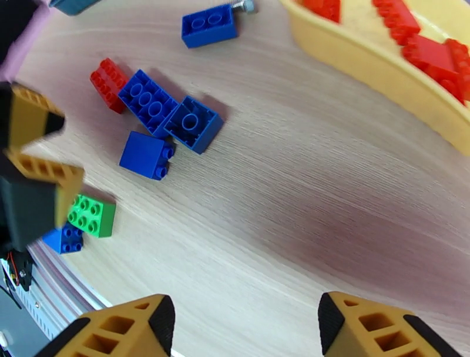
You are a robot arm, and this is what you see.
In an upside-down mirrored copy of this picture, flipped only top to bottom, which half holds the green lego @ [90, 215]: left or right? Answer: Left.
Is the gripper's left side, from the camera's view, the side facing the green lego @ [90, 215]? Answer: Yes.
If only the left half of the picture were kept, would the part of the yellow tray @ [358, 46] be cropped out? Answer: Yes.
